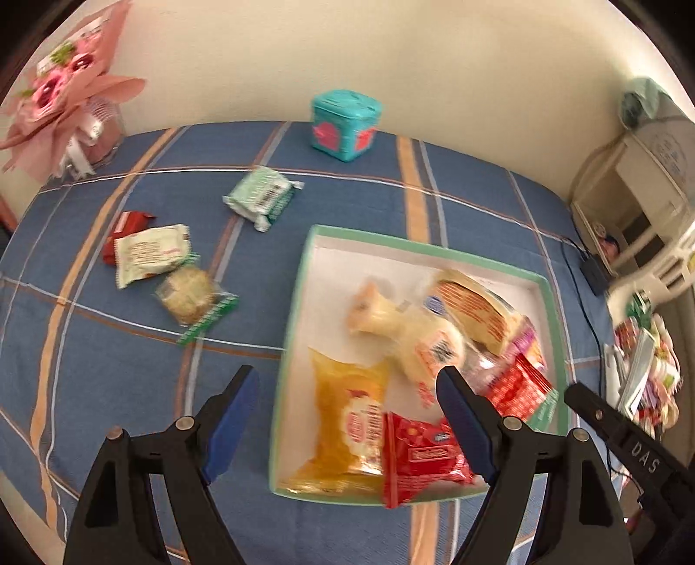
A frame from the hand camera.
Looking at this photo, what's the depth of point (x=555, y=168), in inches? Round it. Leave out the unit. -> 16
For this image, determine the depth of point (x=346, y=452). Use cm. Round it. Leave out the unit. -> 15
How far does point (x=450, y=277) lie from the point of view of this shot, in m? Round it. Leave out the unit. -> 0.24
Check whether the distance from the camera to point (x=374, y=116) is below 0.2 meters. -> no
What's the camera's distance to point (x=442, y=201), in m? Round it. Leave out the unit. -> 0.32
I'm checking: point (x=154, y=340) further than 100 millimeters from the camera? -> yes
